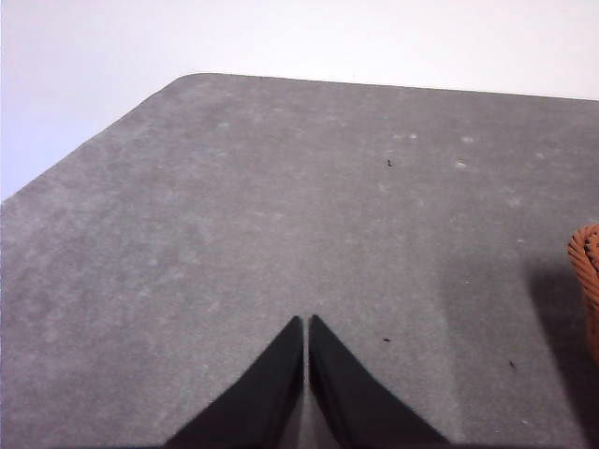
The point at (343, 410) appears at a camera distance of 7.8 cm.
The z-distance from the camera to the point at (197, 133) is 52.6 cm.
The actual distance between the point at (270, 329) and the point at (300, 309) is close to 2.7 cm.
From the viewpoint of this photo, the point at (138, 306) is 28.7 cm away.
